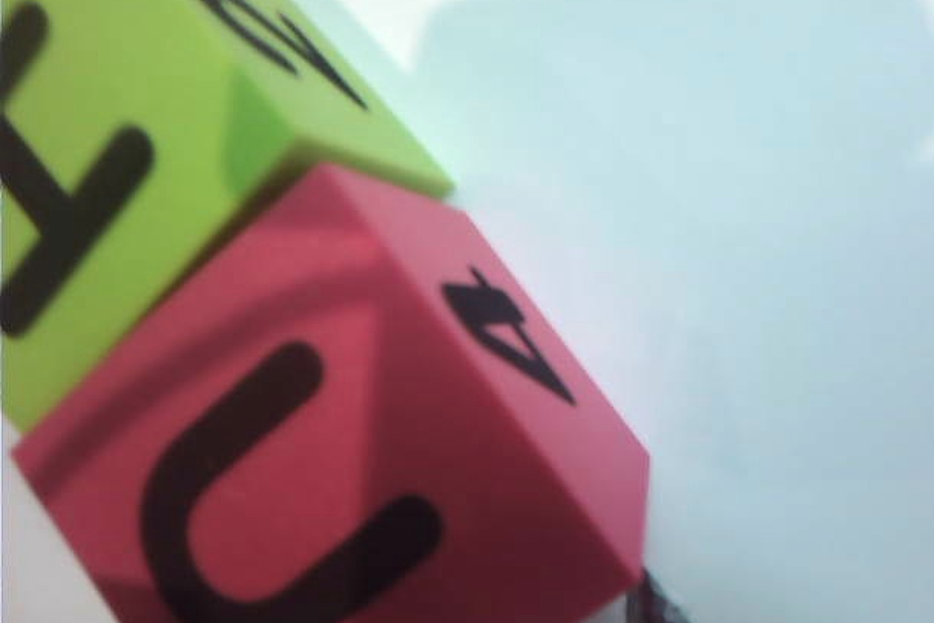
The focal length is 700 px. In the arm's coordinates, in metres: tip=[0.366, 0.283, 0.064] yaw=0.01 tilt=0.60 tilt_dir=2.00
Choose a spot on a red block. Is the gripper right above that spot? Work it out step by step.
Red block: at (345, 462)
Going straight down, the gripper lands at: (434, 577)
Error right in the picture ≈ 0.000 m
Error up in the picture ≈ 0.022 m
Picture right, in the arm's axes = (cos(yaw), sin(yaw)) = (cos(0.01), sin(0.01)) = (1.000, 0.010)
Picture up, in the arm's axes = (-sin(yaw), cos(yaw)) = (-0.010, 1.000)
Move = error right × picture right + error up × picture up = 0.000 × (1.000, 0.010) + 0.022 × (-0.010, 1.000) = (0.000, 0.022) m
Target = tip + move = (0.366, 0.283) + (0.000, 0.022) = (0.366, 0.305) m
Distance to move = √(0.000² + 0.022²) = 0.022 m
Lined up (within 0.02 m)? 0.022 ≥ 0.02, so no
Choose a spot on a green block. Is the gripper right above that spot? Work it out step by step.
Green block: at (172, 92)
Going straight down, the gripper lands at: (434, 577)
Error right in the picture ≈ -0.018 m
Error up in the picture ≈ 0.059 m
Picture right, in the arm's axes = (cos(yaw), sin(yaw)) = (cos(0.01), sin(0.01)) = (1.000, 0.010)
Picture up, in the arm's axes = (-sin(yaw), cos(yaw)) = (-0.010, 1.000)
Move = error right × picture right + error up × picture up = -0.018 × (1.000, 0.010) + 0.059 × (-0.010, 1.000) = (-0.019, 0.059) m
Target = tip + move = (0.366, 0.283) + (-0.019, 0.059) = (0.347, 0.342) m
Distance to move = √((-0.019)² + 0.059²) = 0.062 m
Lined up (within 0.02 m)? 0.062 ≥ 0.02, so no
